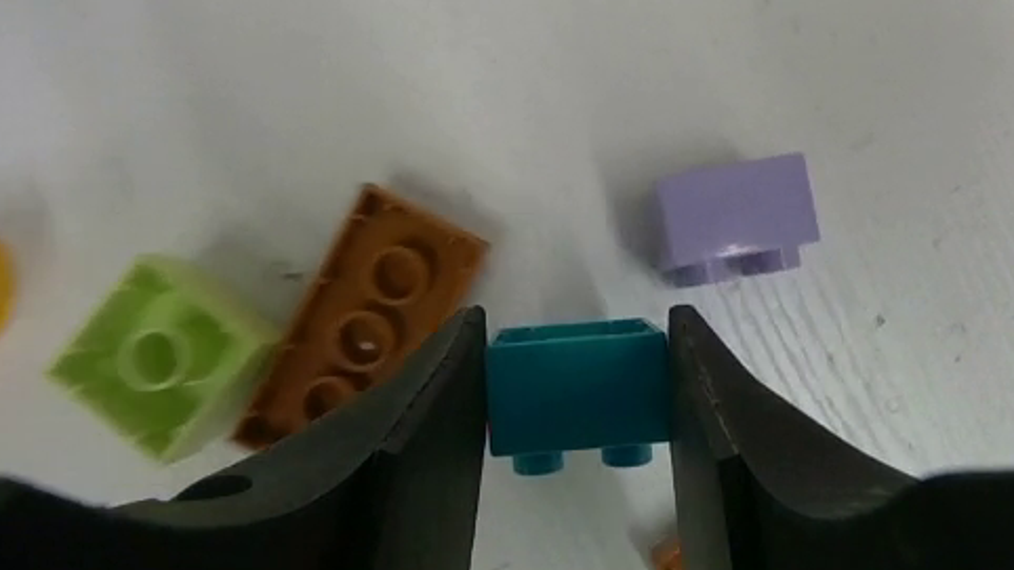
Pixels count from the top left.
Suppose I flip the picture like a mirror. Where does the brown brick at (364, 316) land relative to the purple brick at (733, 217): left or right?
Right

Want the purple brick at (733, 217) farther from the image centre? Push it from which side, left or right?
Left

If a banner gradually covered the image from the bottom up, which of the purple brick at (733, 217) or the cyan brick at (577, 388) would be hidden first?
The cyan brick

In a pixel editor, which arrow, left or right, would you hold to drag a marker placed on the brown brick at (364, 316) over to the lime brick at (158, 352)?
Left

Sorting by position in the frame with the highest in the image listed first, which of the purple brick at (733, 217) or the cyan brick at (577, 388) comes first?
The purple brick

